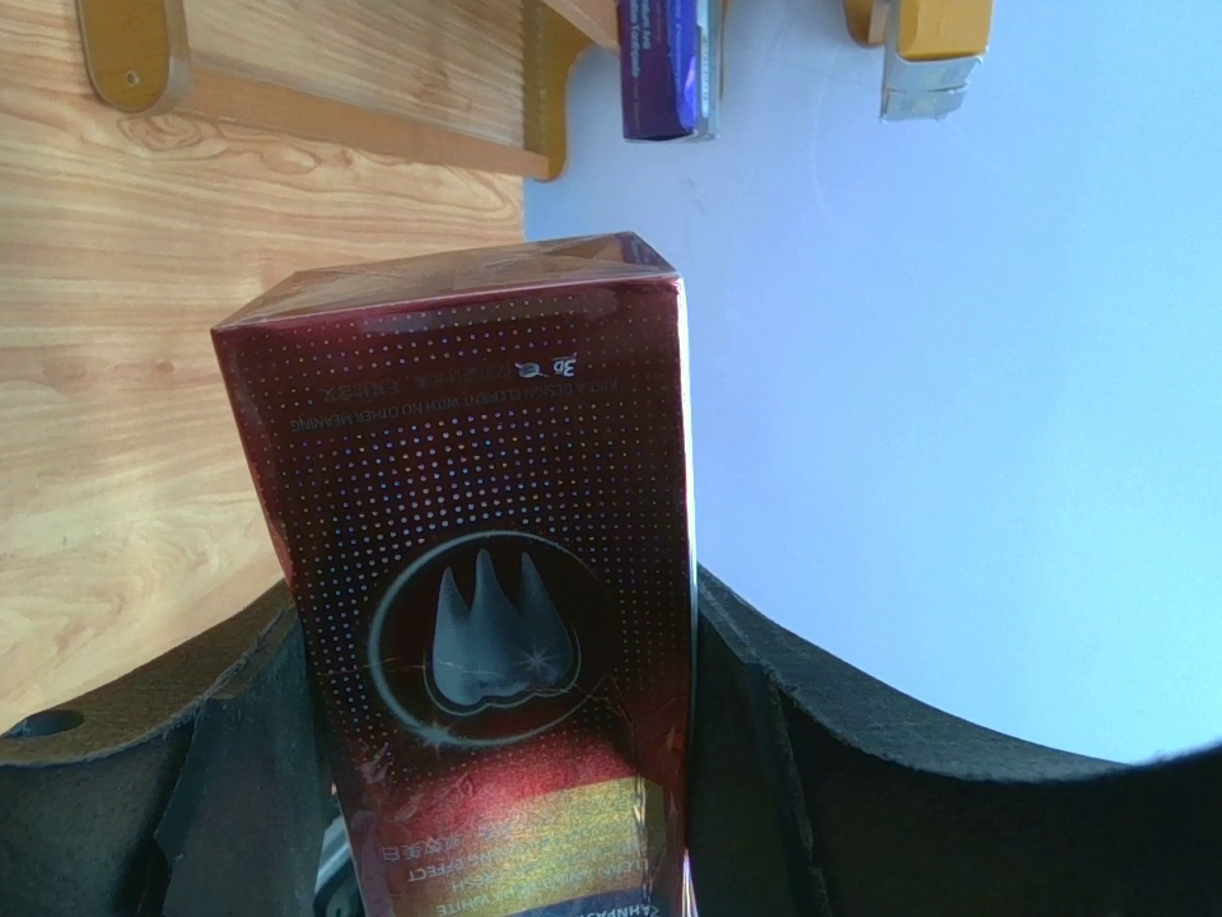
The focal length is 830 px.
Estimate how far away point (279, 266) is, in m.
0.424
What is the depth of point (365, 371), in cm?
9.5
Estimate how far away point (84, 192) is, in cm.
31.6
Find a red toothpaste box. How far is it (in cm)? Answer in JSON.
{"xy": [458, 383], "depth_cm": 9.6}
